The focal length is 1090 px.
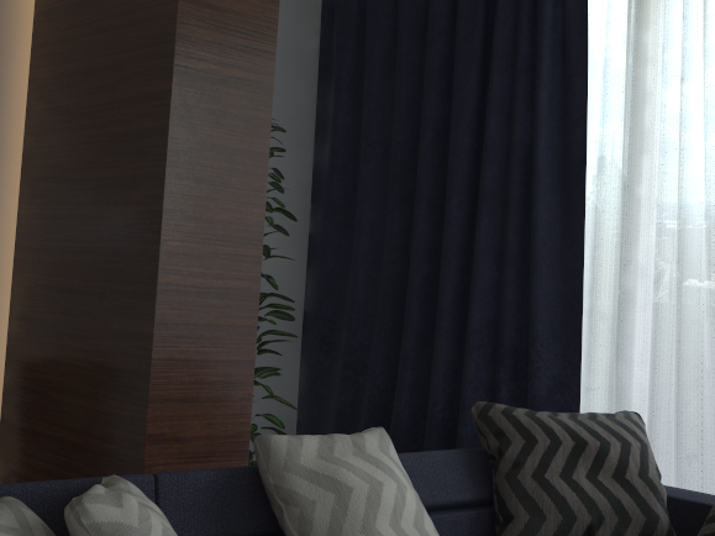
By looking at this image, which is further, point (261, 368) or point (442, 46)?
point (442, 46)

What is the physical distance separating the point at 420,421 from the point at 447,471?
67.1 inches

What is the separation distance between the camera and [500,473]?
333 cm

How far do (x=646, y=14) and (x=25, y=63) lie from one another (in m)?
2.55

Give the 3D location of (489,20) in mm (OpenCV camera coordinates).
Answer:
(585, -1099, 4851)

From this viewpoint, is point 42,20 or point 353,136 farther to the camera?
point 353,136

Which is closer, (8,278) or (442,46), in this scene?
(8,278)

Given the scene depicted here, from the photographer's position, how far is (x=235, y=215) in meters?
3.88

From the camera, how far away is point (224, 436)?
3.87 metres

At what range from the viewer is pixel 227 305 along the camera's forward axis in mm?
3866

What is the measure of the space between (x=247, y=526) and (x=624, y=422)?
1.38 meters

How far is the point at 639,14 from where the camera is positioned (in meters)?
4.33

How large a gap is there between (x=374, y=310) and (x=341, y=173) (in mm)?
712

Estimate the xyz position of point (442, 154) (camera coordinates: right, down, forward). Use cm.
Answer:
(39, -52, 499)

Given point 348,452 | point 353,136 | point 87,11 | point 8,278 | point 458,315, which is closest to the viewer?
point 348,452

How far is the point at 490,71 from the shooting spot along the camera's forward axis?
473 cm

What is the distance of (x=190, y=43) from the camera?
3710 mm

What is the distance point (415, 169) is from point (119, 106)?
1.66m

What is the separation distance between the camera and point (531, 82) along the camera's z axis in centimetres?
467

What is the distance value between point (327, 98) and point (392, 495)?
123 inches

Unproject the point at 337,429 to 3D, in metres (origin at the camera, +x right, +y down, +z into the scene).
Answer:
(-0.10, 0.77, 5.30)

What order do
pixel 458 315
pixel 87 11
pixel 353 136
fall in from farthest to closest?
pixel 353 136, pixel 458 315, pixel 87 11

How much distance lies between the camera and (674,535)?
337cm
